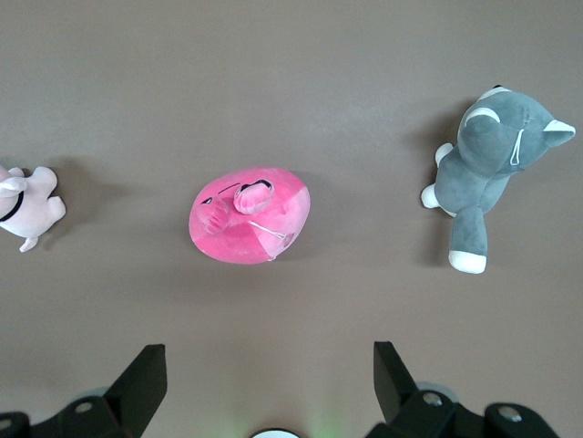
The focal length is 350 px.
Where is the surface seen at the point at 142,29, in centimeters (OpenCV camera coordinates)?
(-25.0, -31.5, 57.7)

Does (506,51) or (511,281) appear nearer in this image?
(506,51)

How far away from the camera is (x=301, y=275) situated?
2.095ft

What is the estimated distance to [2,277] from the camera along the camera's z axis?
2.136 feet

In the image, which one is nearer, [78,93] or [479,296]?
[78,93]

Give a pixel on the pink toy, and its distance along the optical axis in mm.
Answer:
(250,213), 442 mm

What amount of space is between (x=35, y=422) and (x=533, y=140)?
997 mm

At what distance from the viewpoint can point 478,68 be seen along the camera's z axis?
1.886 feet

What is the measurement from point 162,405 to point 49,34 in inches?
27.43

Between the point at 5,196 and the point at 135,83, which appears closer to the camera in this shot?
the point at 5,196

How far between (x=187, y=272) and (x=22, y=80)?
1.406 feet

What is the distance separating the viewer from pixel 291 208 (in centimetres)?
50.0

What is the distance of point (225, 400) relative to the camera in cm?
68.2

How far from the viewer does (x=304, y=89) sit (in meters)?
0.587

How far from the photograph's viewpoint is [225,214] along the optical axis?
45.0 cm

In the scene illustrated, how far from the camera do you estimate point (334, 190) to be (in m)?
0.613

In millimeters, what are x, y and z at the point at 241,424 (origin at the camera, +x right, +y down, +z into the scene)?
(-102, 402, 690)

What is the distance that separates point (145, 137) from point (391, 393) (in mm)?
599
